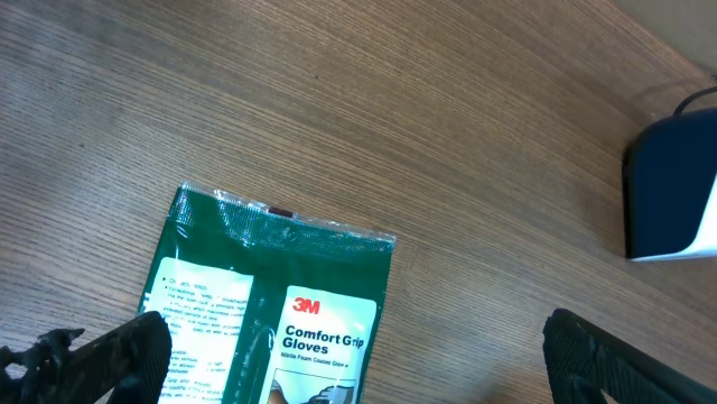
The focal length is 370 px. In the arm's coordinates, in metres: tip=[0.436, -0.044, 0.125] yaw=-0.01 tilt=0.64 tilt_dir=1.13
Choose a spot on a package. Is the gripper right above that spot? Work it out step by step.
Package: pixel (264, 287)
Where the gripper would land: (292, 283)
Gap right in the image ≈ -0.016 m
Gap up in the image ≈ -0.002 m
Image right, in the arm's axes = (cos(yaw), sin(yaw)) = (cos(-0.01), sin(-0.01)) = (1.000, -0.010)
Image up, in the arm's axes = (-sin(yaw), cos(yaw)) = (0.010, 1.000)
Move = gap right × image right + gap up × image up = -0.016 × (1.000, -0.010) + (-0.002) × (0.010, 1.000) = (-0.016, -0.002) m
New position = tip + move = (0.436, -0.044) + (-0.016, -0.002) = (0.420, -0.046) m
Distance to move = √((-0.016)² + (-0.002)²) = 0.016 m
Lined up (within 0.02 m)? 0.016 < 0.02, so yes
